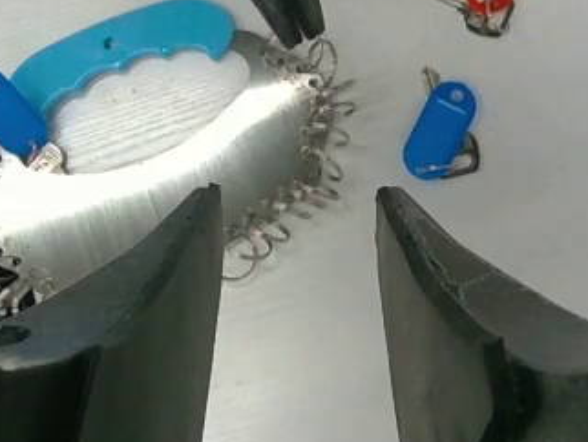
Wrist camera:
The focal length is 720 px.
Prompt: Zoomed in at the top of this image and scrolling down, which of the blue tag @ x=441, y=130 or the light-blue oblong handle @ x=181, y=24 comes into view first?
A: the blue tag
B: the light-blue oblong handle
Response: B

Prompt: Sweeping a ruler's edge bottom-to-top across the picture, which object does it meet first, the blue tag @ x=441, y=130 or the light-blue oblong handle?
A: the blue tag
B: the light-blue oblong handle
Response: A

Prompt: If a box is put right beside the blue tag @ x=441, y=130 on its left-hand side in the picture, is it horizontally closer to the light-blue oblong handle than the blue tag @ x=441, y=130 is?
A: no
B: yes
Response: B

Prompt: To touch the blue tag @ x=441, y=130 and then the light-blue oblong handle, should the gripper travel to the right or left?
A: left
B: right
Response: A

